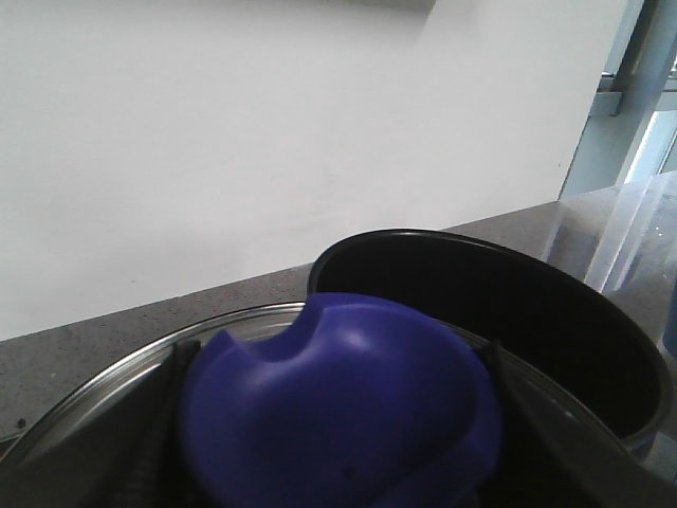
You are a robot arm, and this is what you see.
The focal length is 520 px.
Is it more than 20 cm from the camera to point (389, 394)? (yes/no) no
